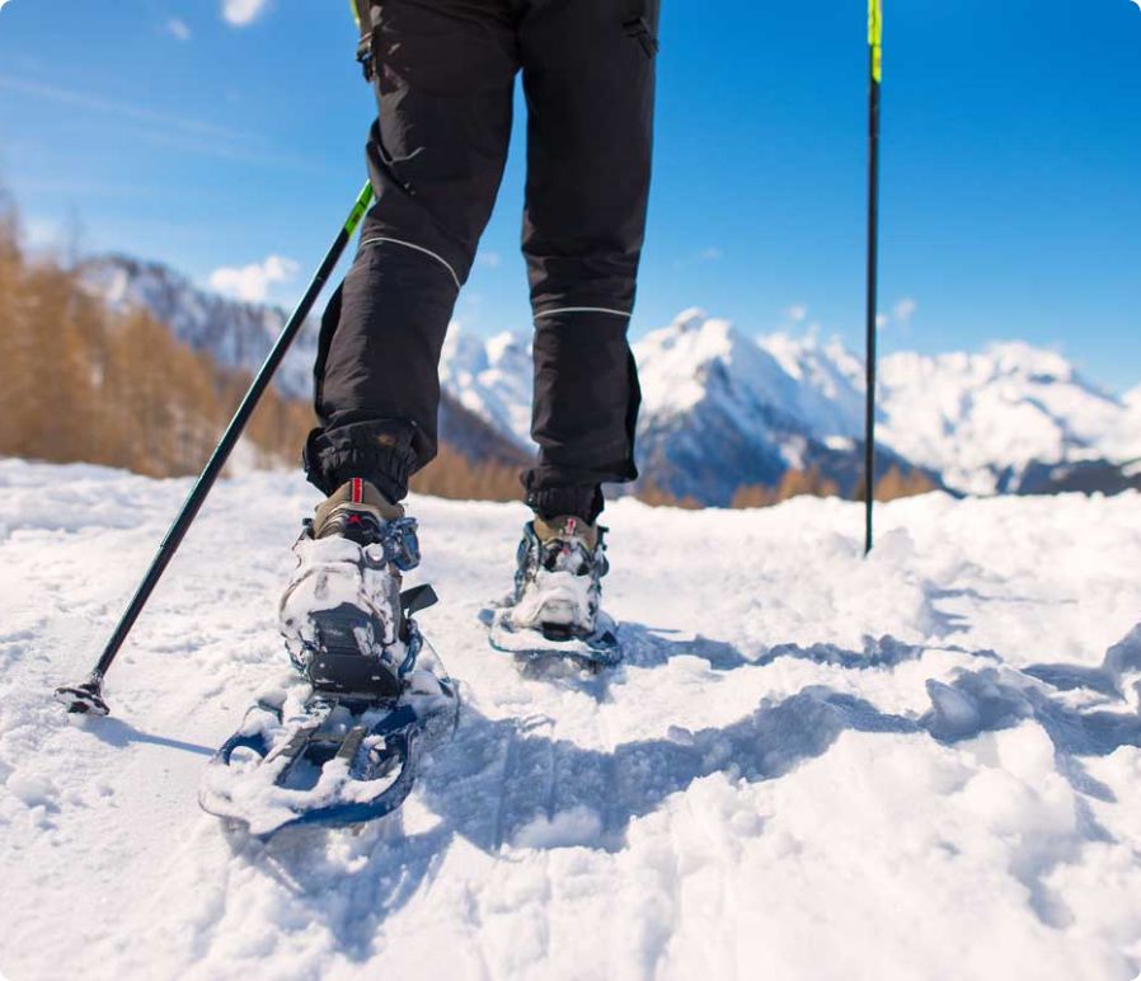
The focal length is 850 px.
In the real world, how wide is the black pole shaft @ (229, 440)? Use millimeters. 13 millimeters
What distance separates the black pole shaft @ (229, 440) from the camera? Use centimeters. 95 centimeters from the camera.
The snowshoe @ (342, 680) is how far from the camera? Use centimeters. Somewhere near 78 centimeters.
